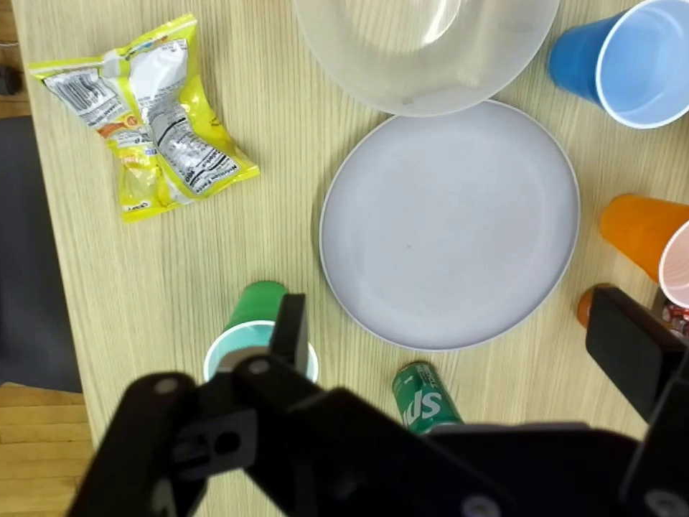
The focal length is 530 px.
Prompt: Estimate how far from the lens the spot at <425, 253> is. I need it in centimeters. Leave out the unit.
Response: 54.0

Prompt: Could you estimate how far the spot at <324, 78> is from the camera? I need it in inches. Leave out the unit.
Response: 18.6

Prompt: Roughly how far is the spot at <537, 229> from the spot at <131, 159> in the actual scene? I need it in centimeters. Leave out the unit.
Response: 39.3

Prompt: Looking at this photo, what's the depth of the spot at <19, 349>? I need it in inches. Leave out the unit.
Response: 31.4

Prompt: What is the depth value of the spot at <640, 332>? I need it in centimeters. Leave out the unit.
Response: 13.2

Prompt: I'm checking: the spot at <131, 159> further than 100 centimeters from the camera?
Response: no

